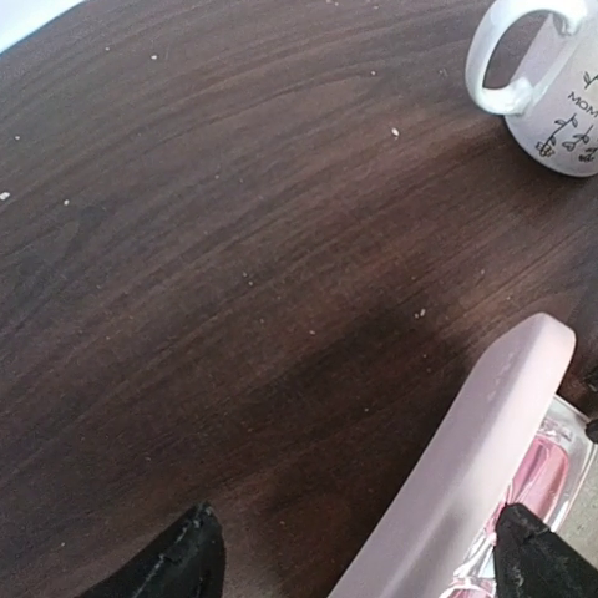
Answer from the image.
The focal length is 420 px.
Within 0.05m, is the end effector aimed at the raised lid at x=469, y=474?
yes
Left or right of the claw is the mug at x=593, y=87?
right
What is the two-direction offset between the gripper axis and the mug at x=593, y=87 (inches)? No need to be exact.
5in right; 5in up
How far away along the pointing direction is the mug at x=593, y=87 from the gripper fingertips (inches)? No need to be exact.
6in
